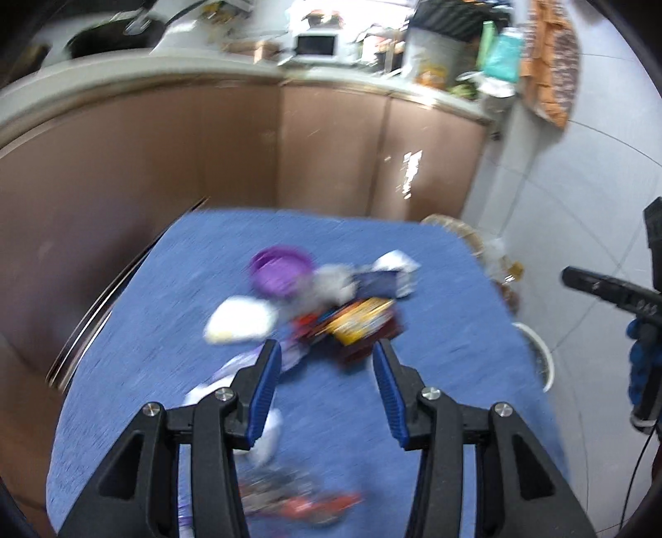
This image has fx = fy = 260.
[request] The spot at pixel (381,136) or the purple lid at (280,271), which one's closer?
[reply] The purple lid at (280,271)
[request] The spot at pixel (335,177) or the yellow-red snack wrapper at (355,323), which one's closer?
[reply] The yellow-red snack wrapper at (355,323)
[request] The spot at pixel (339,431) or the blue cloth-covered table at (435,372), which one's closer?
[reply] The spot at pixel (339,431)
